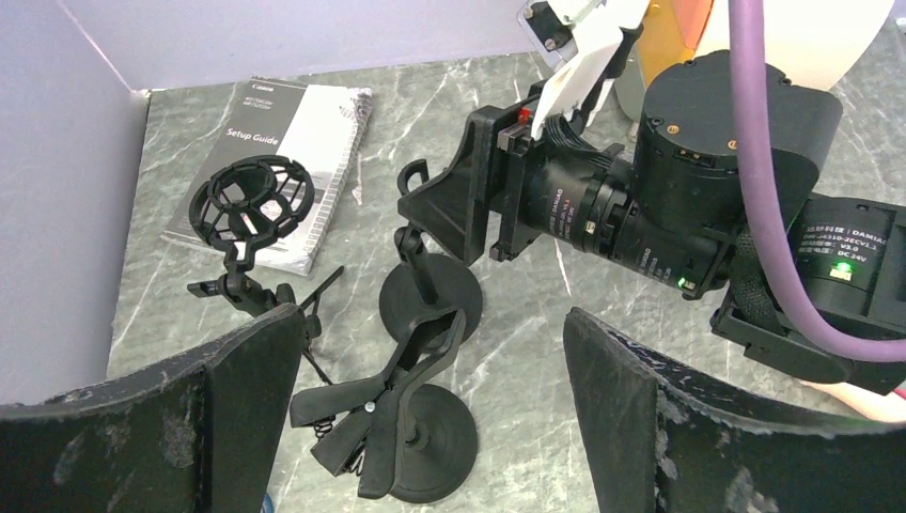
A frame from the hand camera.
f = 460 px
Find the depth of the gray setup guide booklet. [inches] 23.1
